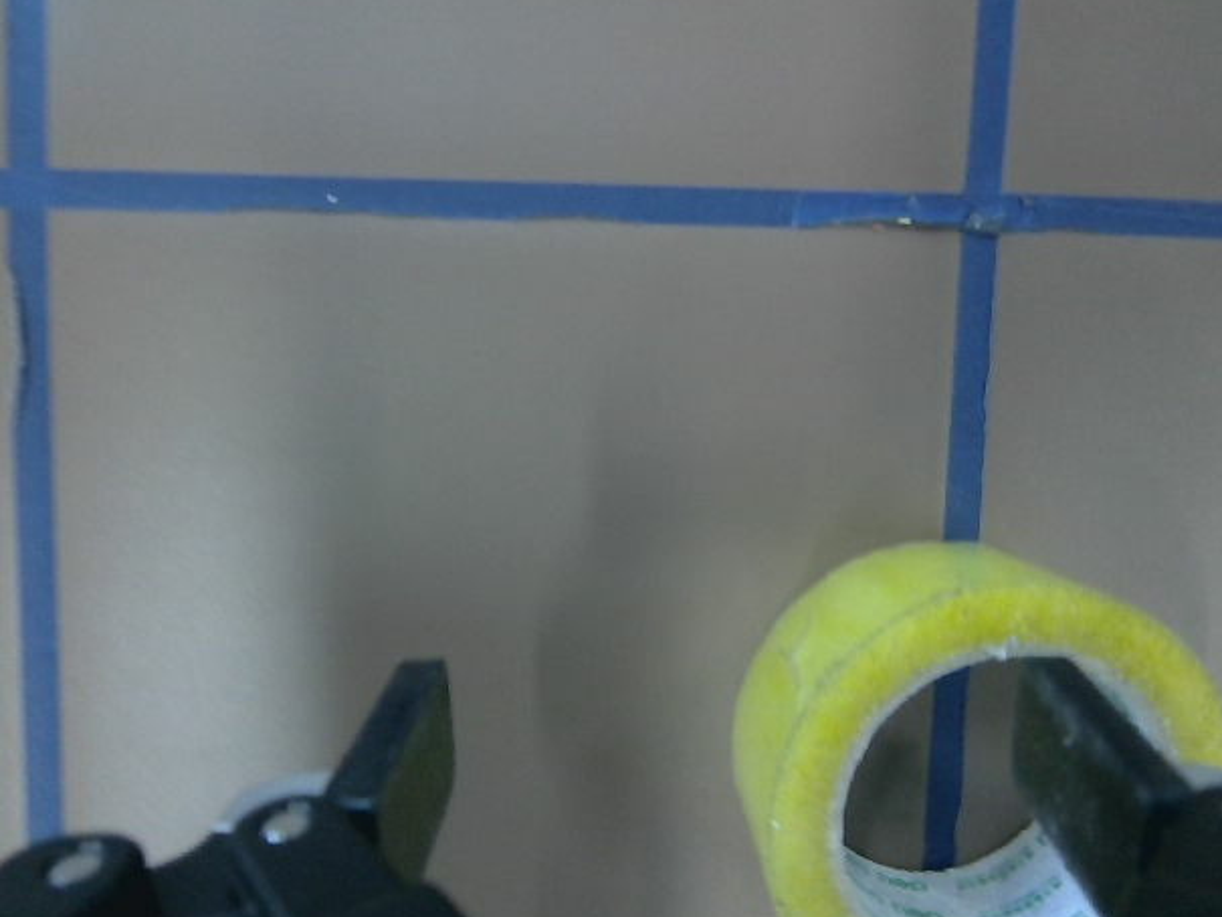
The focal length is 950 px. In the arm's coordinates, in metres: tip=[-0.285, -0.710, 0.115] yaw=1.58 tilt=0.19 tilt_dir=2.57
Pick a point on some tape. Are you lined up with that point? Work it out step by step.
Tape: at (909, 615)
Going straight down, the gripper lands at: (677, 580)
Gap right in the image ≈ 0.048 m
Gap up in the image ≈ -0.001 m
Image right, in the arm's axes = (cos(yaw), sin(yaw)) = (cos(1.58), sin(1.58)) = (-0.009, 1.000)
Image up, in the arm's axes = (-sin(yaw), cos(yaw)) = (-1.000, -0.009)
Move = gap right × image right + gap up × image up = 0.048 × (-0.009, 1.000) + (-0.001) × (-1.000, -0.009) = (0.001, 0.048) m
New position = tip + move = (-0.285, -0.710) + (0.001, 0.048) = (-0.284, -0.662) m
Distance to move = √(0.001² + 0.048²) = 0.048 m
Lined up (within 0.02 m)? 0.048 ≥ 0.02, so no
